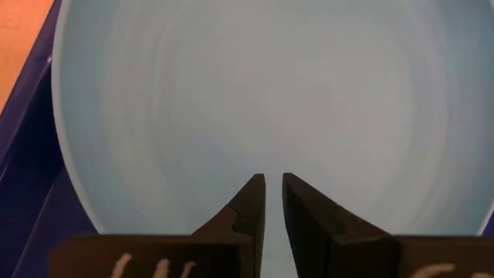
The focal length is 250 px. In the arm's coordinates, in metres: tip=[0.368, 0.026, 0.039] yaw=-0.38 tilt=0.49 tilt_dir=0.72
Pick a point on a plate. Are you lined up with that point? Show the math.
Plate: at (214, 91)
Going straight down, the gripper lands at: (251, 176)
Error right in the image ≈ -0.022 m
Error up in the image ≈ 0.048 m
Image right, in the arm's axes = (cos(yaw), sin(yaw)) = (cos(-0.38), sin(-0.38)) = (0.929, -0.371)
Image up, in the arm's axes = (-sin(yaw), cos(yaw)) = (0.371, 0.929)
Move = error right * image right + error up * image up = -0.022 * (0.929, -0.371) + 0.048 * (0.371, 0.929) = (-0.003, 0.053) m
Goal = tip + move = (0.368, 0.026) + (-0.003, 0.053) = (0.365, 0.079) m
Length of the move = sqrt((-0.003)^2 + 0.053^2) = 0.053 m
Lined up (within 0.02 m)? 0.053 >= 0.02, so no
